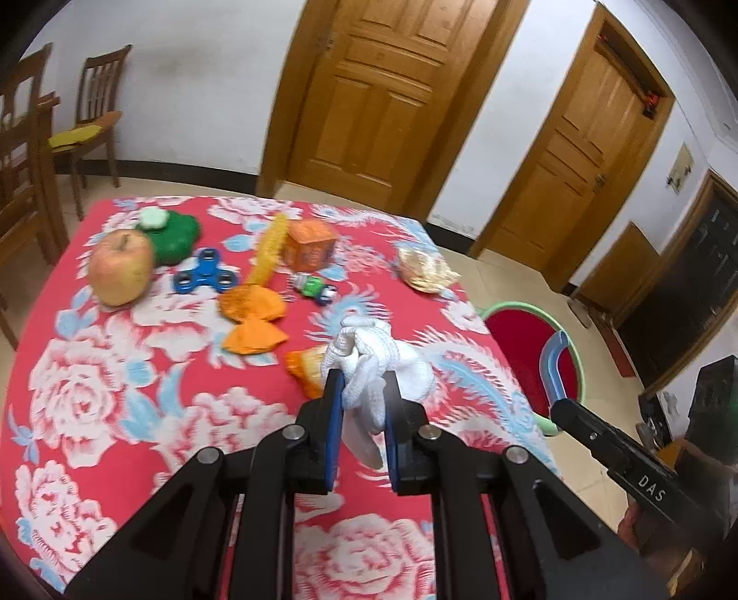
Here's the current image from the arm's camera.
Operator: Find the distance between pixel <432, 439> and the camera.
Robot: approx. 7 cm
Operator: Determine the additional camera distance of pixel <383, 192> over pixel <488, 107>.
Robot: approx. 60 cm
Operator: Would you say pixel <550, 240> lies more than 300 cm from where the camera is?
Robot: no
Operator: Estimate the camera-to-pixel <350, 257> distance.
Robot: approx. 36 cm
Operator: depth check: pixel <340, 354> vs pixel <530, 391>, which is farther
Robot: pixel <530, 391>
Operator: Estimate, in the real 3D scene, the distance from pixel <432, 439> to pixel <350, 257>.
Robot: approx. 31 cm
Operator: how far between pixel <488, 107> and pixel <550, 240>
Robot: approx. 122 cm
